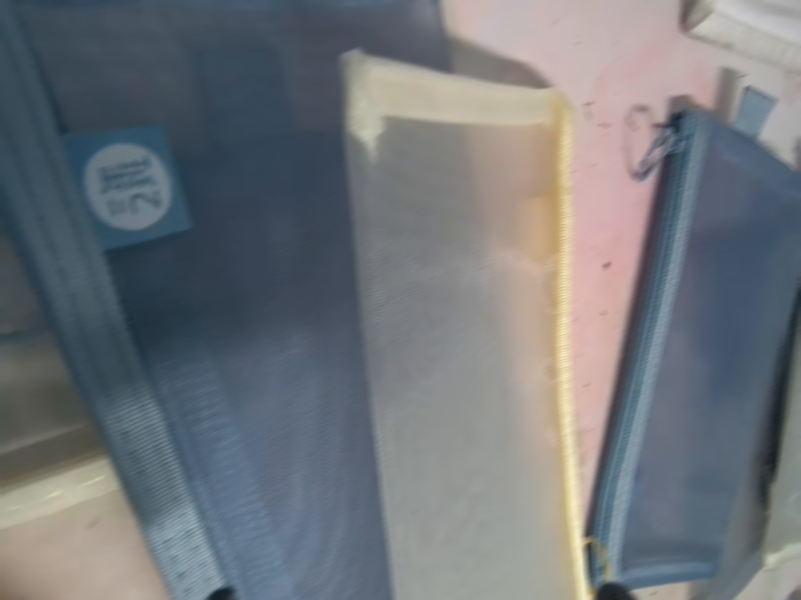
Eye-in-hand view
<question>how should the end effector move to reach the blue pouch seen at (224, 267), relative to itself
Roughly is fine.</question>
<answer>Left by 49 mm; up by 41 mm; forward by 53 mm.</answer>
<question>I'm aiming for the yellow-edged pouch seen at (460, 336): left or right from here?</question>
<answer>Right.</answer>
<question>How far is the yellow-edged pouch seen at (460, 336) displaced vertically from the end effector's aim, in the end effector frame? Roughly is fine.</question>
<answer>Up by 4 mm.</answer>
